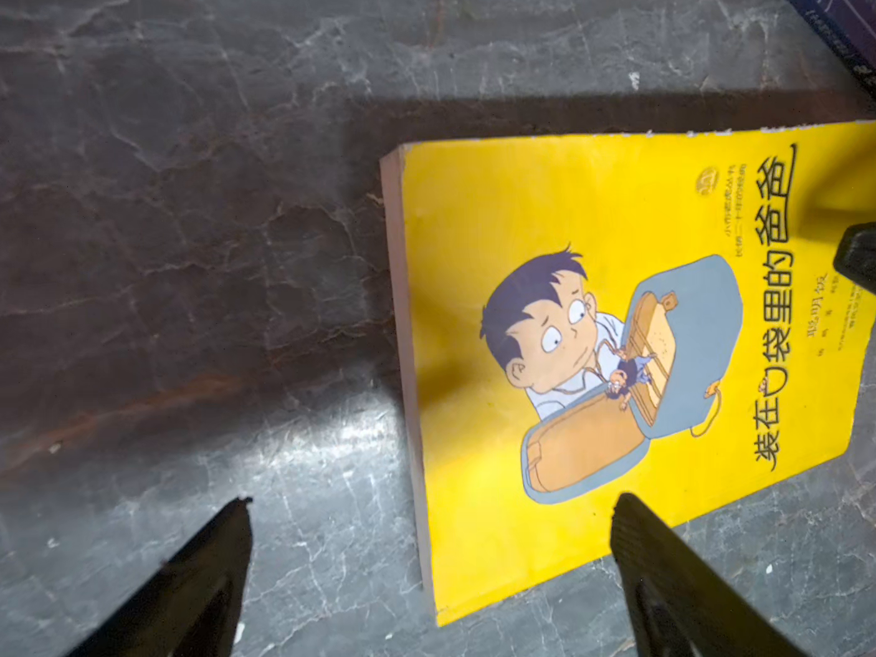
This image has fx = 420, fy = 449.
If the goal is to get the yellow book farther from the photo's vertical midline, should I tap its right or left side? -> Left.
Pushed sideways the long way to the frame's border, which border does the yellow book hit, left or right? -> Left.
